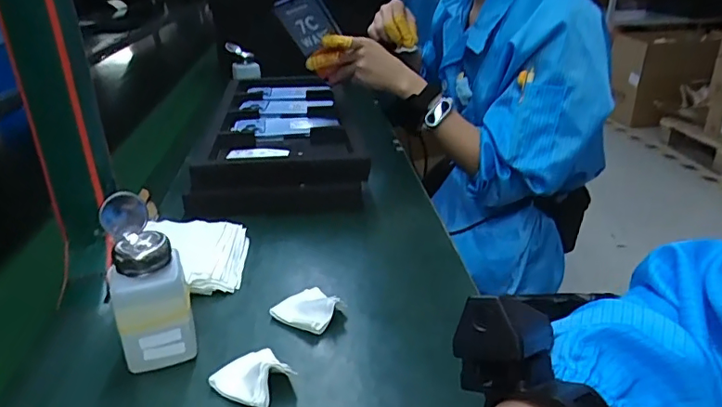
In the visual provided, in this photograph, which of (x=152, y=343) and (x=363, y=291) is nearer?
(x=152, y=343)

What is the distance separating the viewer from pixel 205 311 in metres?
0.47

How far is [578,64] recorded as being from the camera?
694 millimetres

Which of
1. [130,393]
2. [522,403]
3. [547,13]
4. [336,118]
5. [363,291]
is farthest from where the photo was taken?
[336,118]

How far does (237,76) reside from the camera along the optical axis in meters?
1.04

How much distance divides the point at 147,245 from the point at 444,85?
1.953ft

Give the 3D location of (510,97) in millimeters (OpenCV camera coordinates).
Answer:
(212, -150, 738)

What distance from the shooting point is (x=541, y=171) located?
71.7 cm

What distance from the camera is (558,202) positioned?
34.17 inches

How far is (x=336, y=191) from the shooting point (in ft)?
2.08

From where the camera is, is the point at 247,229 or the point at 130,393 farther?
the point at 247,229

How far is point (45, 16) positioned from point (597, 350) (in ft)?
1.47

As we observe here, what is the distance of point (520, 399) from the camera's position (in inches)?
9.49

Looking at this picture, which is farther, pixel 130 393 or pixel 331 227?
pixel 331 227

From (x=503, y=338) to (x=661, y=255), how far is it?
0.17 meters

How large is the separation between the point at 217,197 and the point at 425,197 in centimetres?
26.3

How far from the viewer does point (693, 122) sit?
2.16 meters

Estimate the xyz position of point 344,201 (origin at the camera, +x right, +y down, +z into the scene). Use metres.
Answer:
(-0.020, -0.003, 0.637)

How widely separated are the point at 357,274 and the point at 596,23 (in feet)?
1.60

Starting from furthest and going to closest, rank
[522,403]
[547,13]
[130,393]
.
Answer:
[547,13]
[130,393]
[522,403]

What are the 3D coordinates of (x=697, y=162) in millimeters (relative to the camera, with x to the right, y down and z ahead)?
(1371, -168, 2124)

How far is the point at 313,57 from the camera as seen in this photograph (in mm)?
785

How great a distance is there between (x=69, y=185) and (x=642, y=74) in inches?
95.21
